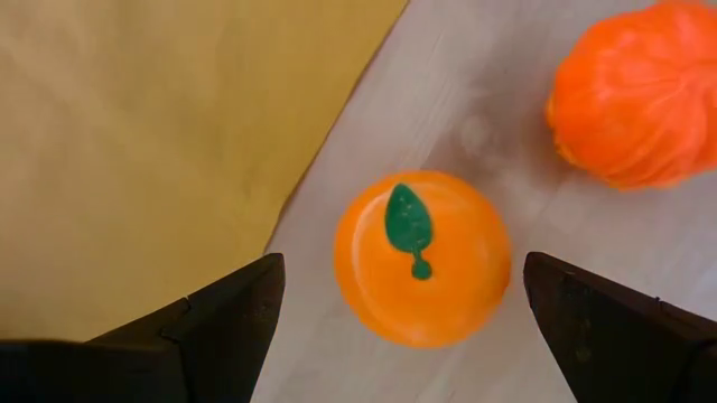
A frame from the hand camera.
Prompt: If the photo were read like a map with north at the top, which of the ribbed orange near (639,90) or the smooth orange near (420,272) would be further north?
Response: The ribbed orange.

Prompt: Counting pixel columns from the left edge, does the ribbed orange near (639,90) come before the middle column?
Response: No.

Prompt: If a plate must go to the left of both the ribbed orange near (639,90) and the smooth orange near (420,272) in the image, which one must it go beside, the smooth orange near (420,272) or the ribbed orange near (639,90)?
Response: The smooth orange.

